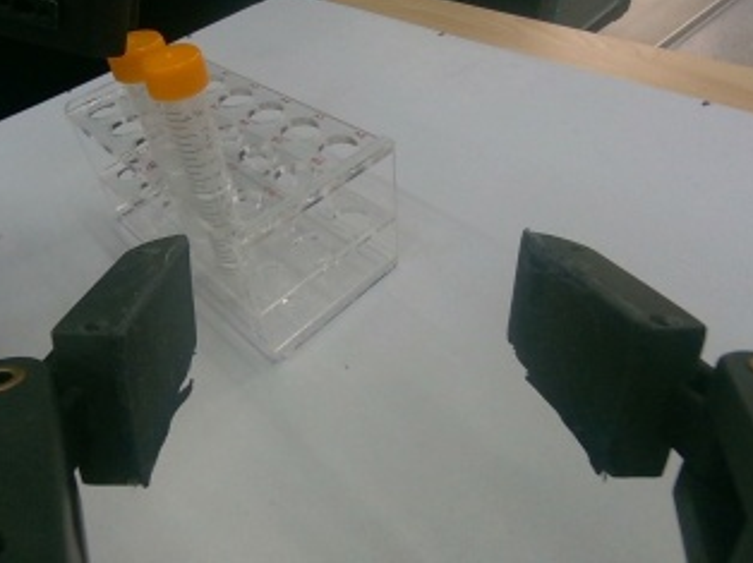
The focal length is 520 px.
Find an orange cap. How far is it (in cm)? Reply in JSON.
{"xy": [176, 77], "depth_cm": 16.6}
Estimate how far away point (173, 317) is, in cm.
9.0
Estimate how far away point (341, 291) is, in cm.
24.8
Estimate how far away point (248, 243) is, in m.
0.179
